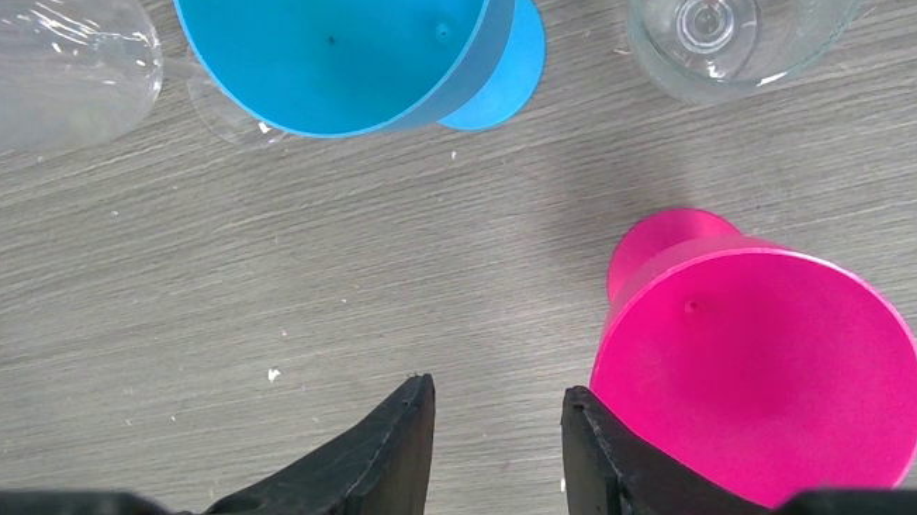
### How far ahead of the fingertips is the pink goblet at pixel column 765, row 373, measured along the gripper's pointing direction?
1.4 cm.

### Left/right offset of the pink goblet at pixel column 765, row 373 with respect to the end effector?
Right 7.4 cm.

